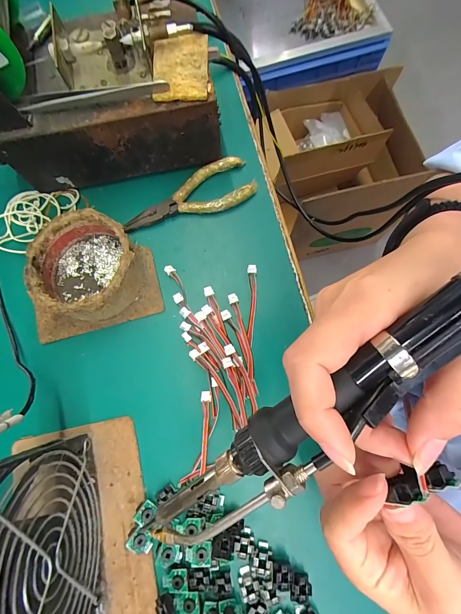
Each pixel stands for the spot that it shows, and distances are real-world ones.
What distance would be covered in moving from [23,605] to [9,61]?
32.0 centimetres

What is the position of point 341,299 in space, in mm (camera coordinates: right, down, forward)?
(45, -3, 119)

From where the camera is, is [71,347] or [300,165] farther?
[300,165]

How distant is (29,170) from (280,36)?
915 millimetres

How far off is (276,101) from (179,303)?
2.498 ft

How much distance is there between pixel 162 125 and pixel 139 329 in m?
0.169

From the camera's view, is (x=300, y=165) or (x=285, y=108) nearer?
(x=300, y=165)

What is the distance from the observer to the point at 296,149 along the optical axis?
0.823m

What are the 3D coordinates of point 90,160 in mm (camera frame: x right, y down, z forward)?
(-122, -128, 256)

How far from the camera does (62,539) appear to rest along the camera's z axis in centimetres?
17.8

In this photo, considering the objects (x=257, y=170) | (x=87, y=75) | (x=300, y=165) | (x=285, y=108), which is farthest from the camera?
(x=285, y=108)

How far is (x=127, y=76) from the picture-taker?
23.1cm

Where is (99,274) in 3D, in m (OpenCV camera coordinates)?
(-0.116, -0.029, 0.262)

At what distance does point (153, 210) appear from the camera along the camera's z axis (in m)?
0.275

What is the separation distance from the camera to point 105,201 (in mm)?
299

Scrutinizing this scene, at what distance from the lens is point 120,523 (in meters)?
0.221

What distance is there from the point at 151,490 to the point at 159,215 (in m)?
0.231

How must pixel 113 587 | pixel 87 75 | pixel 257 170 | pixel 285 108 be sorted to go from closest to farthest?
pixel 113 587, pixel 87 75, pixel 257 170, pixel 285 108

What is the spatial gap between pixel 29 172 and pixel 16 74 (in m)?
0.071

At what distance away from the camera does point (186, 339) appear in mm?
244

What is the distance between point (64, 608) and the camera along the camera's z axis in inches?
6.54

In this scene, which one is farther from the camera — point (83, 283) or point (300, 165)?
point (300, 165)

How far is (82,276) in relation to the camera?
0.872 ft
